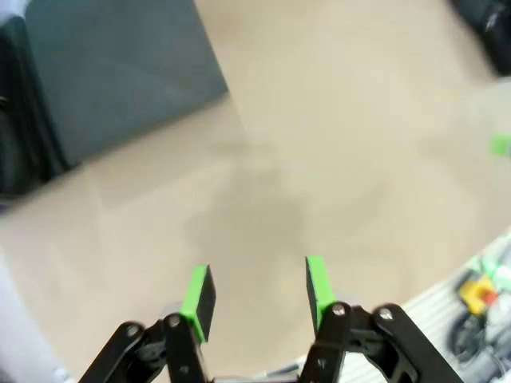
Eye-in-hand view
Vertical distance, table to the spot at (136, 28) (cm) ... 9
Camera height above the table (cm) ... 38
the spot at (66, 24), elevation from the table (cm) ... 10
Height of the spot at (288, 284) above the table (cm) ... 0
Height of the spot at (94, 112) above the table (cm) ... 7
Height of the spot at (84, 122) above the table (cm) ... 7
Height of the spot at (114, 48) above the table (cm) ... 8
